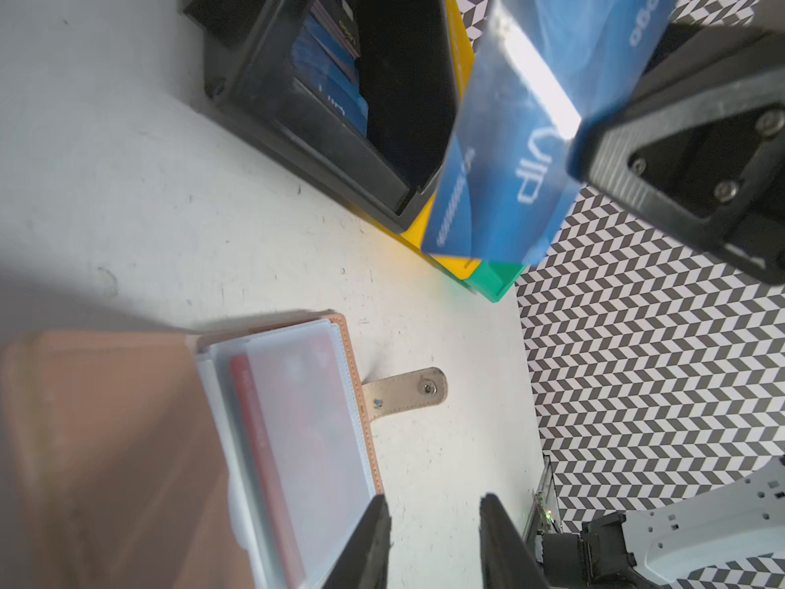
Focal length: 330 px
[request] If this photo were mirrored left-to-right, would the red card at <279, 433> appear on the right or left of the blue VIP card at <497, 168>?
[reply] right
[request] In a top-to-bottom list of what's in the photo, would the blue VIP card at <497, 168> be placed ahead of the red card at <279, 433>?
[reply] yes
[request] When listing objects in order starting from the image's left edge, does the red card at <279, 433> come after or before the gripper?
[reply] before
